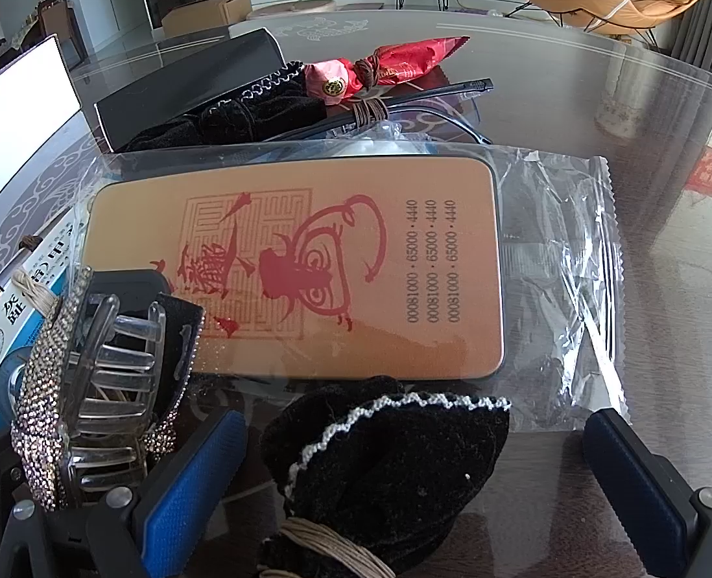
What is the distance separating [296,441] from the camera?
0.08 meters

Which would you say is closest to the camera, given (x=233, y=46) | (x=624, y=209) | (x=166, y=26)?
(x=624, y=209)

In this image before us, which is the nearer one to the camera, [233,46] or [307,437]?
[307,437]

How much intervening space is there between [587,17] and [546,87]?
60.65 inches

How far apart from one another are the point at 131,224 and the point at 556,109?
22.4cm

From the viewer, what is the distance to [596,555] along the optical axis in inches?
2.79

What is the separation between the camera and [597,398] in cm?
9.7

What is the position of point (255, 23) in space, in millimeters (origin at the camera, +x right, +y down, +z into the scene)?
(-127, -304, 378)

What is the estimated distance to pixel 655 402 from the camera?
0.303 ft

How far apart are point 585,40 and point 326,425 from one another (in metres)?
0.41

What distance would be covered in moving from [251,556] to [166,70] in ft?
0.75

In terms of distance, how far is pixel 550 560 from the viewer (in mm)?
73

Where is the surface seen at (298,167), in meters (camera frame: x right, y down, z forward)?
(-0.019, -0.038, 0.122)

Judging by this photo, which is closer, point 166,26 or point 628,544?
point 628,544

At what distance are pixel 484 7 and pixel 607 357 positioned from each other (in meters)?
2.63

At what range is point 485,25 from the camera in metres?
0.31

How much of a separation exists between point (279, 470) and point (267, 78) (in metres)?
0.20

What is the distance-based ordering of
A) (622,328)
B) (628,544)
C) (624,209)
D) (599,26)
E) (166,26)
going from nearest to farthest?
(628,544), (622,328), (624,209), (599,26), (166,26)

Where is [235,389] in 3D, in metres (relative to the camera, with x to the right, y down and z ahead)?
(-0.037, 0.030, 0.115)

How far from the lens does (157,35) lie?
2513mm

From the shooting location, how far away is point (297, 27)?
1.108 feet

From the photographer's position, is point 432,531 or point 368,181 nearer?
point 432,531

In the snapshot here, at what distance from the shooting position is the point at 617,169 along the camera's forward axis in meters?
0.16
